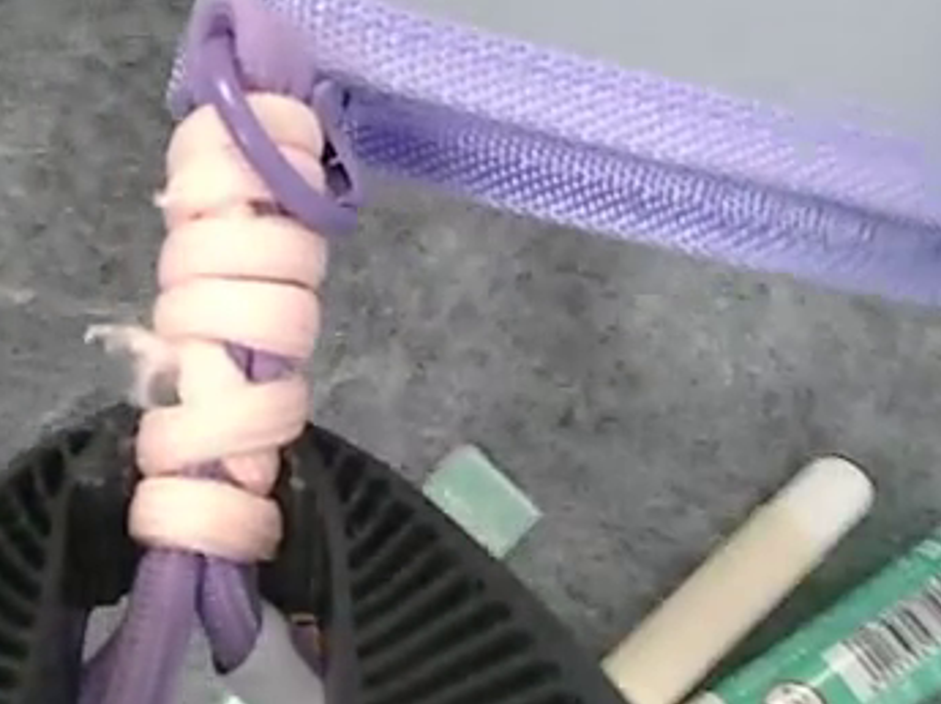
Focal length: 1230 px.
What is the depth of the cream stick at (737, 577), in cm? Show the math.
Real size ≈ 1.3 cm
Opposite edges: (713, 553), (770, 611)
Apparent size = √((770 - 713)² + (611 - 553)²) = 81 px
Distance = focal length · real size / apparent size = 1230 · 1.3 / 81 = 19.7 cm
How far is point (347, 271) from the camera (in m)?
0.217
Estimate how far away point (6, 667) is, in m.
0.092
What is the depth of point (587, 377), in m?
0.218
